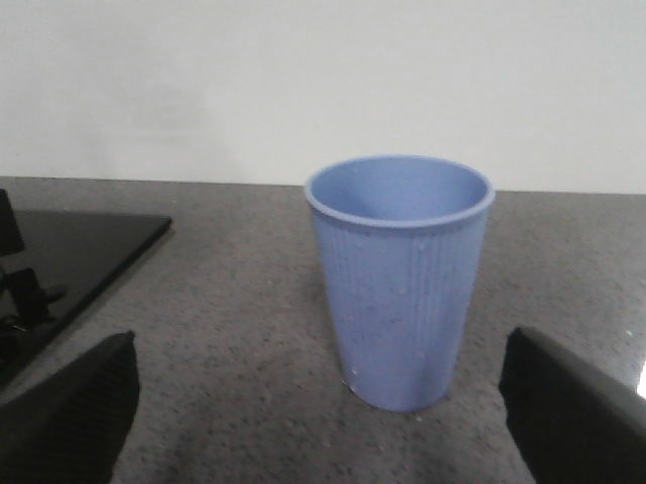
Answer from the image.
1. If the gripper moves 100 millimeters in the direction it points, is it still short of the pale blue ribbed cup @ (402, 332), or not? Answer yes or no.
no
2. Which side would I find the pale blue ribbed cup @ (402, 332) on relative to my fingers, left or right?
right
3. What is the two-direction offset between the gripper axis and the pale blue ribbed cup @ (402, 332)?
right by 33 millimeters / down by 43 millimeters
